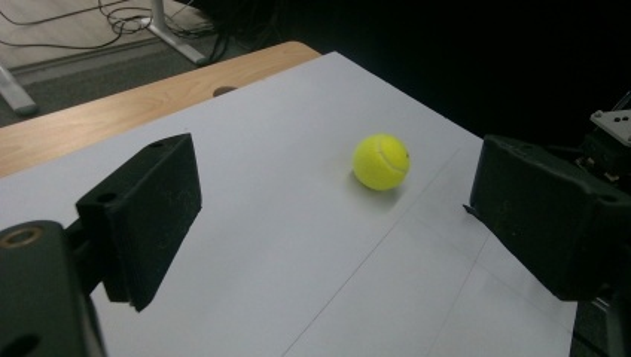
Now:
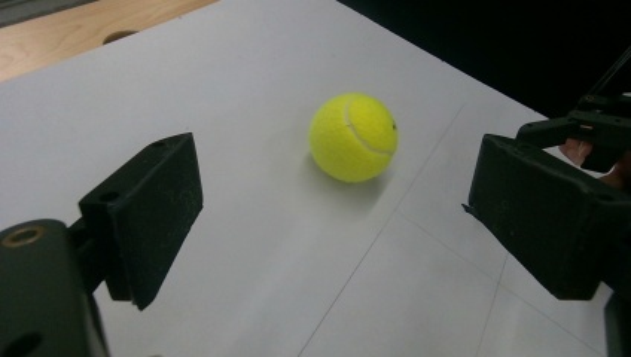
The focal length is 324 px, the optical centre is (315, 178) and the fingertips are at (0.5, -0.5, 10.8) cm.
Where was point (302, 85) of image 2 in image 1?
[345, 129]
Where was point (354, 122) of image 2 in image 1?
[383, 150]
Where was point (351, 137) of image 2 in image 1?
[381, 159]
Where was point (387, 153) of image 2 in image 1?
[403, 172]
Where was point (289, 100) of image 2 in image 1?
[336, 138]
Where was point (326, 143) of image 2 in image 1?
[365, 162]
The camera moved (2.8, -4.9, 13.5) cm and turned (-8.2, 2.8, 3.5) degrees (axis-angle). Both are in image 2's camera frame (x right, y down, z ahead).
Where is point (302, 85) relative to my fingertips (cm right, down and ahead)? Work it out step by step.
Match in image 1: (345, 129)
Lens distortion: small
Corrected for the turn = (345, 129) rotated by (8.2, -2.8, -3.5) degrees = (325, 79)
Parallax in x = 325 − 302 = 23 px
Pixels from centre = 325 − 315 = 10 px
Depth = (focal length × move right − pixels from centre × move ahead) ÷ parallax = (324 × 2.8 − 10 × 13.5) ÷ 23 = (907.2 − 135) ÷ 23 = 772.2 ÷ 23 = 33.6 cm
Right of the camera = (x − centre x) × depth ÷ focal length = (302 − 315) × 33.6 ÷ 324 = -1.3 cm
Down from the camera = (y − centre y) × depth ÷ focal length = (85 − 178) × 33.6 ÷ 324 = -9.6 cm
From the fingertips = (right, down, depth) − fingertips = (-1.3, -9.6, 33.6) − (0.5, -0.5, 10.8) = (-1.8, -9.1, 22.8) cm
Between the fingers? no
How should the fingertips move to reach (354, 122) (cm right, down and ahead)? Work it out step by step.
Match in image 1: (383, 150)
Lens distortion: small
Corrected for the turn = (383, 150) rotated by (8.2, -2.8, -3.5) degrees = (365, 99)
Parallax in y = 99 − 122 = -23 px
Pixels from centre = 99 − 178 = -79 px
Depth = (focal length × move down − pixels from centre × move ahead) ÷ parallax = (324 × (-4.9) − (-79) × 13.5) ÷ (-23) = (-1587.6 − (-1066.5)) ÷ (-23) = -521.1 ÷ (-23) = 22.7 cm
Right of the camera = (x − centre x) × depth ÷ focal length = (354 − 315) × 22.7 ÷ 324 = 2.7 cm
Down from the camera = (y − centre y) × depth ÷ focal length = (122 − 178) × 22.7 ÷ 324 = -3.9 cm
From the fingertips = (right, down, depth) − fingertips = (2.7, -3.9, 22.7) − (0.5, -0.5, 10.8) = (2.2, -3.4, 11.9) cm
Between the fingers? no
